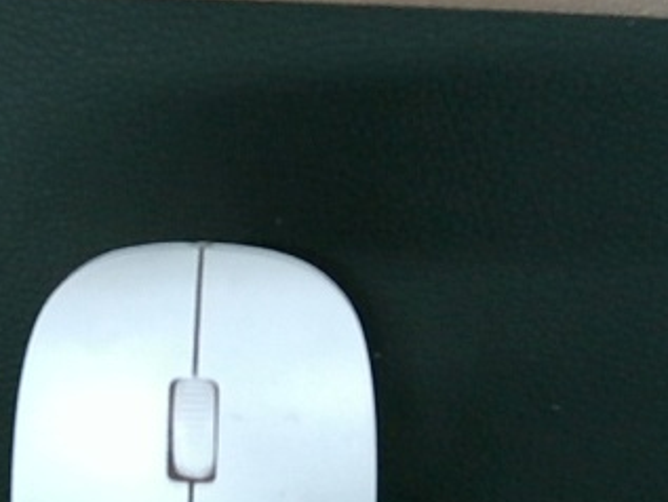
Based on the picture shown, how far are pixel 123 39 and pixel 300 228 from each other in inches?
1.68

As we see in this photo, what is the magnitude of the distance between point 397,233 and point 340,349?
0.076 feet

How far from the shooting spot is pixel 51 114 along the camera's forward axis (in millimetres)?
132

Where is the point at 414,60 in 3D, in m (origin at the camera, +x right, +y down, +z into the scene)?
(0.013, -0.031, 0.137)

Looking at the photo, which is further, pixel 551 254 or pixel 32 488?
pixel 551 254

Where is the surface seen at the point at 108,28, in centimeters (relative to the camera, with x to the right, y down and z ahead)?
(-3.7, -3.6, 13.2)

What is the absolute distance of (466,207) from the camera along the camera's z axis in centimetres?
14.0

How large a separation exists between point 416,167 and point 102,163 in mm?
52

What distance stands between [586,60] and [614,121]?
11 mm

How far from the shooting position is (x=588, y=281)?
0.144m

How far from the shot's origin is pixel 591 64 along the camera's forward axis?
139 mm

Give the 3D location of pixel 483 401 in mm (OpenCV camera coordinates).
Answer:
(26, 27, 146)

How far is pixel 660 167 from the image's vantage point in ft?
0.468

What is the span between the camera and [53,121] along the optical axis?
133 mm

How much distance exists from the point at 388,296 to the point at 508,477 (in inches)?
1.57

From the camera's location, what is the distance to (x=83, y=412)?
0.123 meters

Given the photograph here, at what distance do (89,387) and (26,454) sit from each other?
1.4 centimetres

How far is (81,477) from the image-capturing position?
0.402ft

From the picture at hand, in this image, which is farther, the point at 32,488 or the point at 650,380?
the point at 650,380

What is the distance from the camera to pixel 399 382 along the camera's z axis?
0.144 meters
